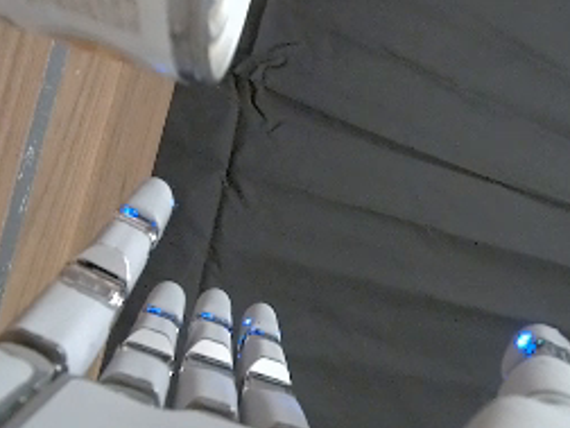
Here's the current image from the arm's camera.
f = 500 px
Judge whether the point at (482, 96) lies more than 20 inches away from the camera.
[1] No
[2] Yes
2
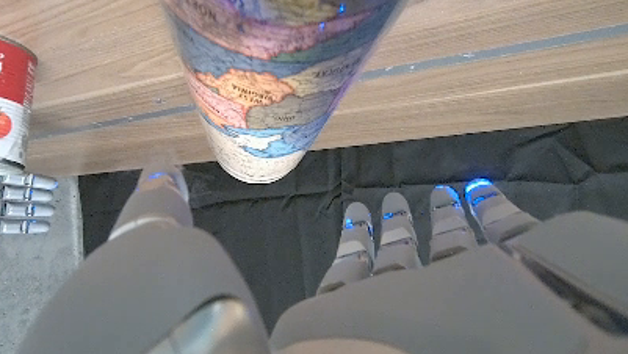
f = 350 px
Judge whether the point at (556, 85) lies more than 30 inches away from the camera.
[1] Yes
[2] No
2
